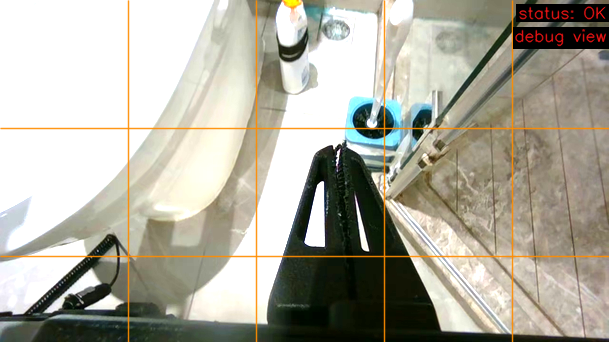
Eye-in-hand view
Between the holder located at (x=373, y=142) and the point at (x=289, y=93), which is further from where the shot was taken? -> the point at (x=289, y=93)
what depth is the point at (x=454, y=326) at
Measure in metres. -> 0.595 m
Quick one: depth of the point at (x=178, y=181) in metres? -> 0.549 m
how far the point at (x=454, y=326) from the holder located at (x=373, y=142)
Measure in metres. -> 0.396 m
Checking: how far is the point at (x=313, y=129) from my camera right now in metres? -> 0.773 m
